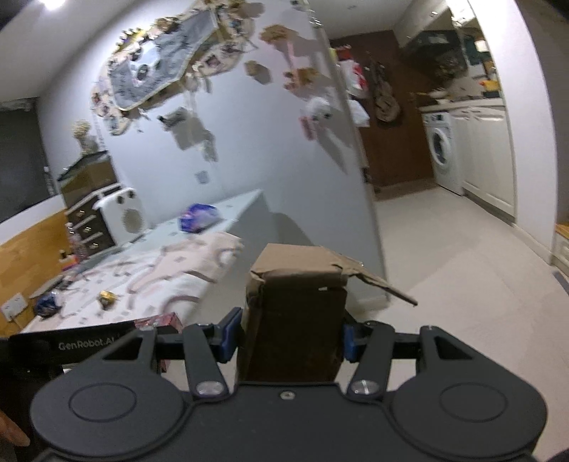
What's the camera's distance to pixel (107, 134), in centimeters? The camera sees pixel (107, 134) at a depth of 107.9 centimeters.
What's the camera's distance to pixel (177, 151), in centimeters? The camera sees pixel (177, 151) at a depth of 109.3 centimeters.
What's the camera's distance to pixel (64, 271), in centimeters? The camera sees pixel (64, 271) at a depth of 107.3 centimeters.
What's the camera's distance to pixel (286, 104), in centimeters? The camera sees pixel (286, 104) at a depth of 95.9 centimeters.
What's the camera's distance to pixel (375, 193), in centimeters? The camera sees pixel (375, 193) at a depth of 304.7 centimeters.
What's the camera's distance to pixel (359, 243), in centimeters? The camera sees pixel (359, 243) at a depth of 118.6 centimeters.
